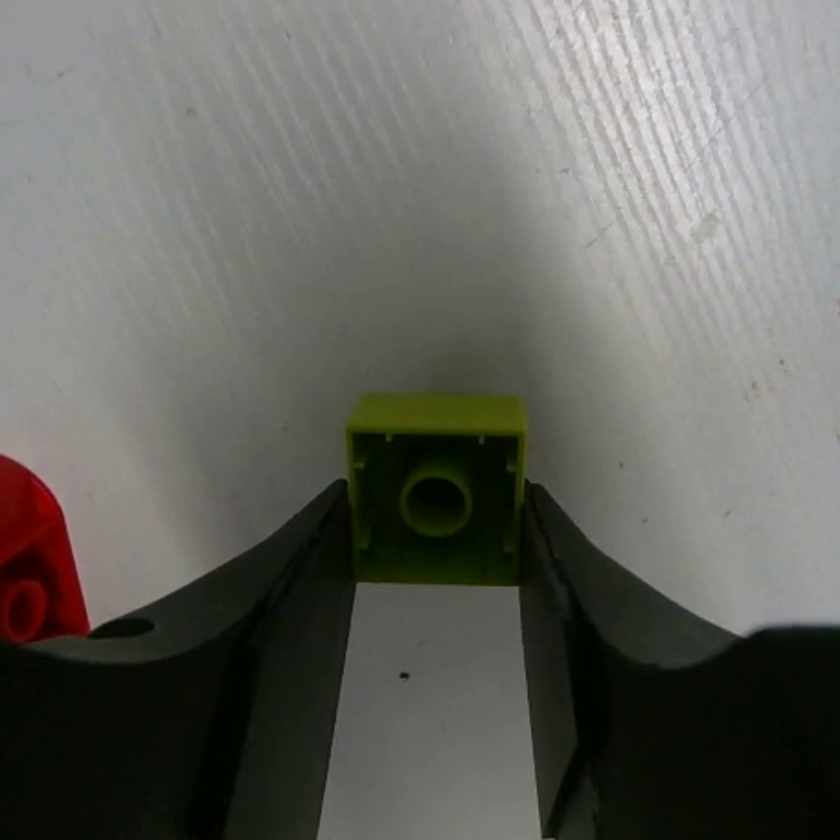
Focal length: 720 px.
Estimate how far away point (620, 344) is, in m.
0.145
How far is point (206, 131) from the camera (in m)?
0.137
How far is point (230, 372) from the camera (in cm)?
15.2
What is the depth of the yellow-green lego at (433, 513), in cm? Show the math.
Physical span ≈ 3.5 cm
Opposite edges: (432, 582), (437, 396)
Span in pixels = √((437 − 432)² + (582 − 396)²) = 186 px
Distance = focal length × physical span ÷ span in pixels = 720 × 3.5 ÷ 186 = 13.5 cm
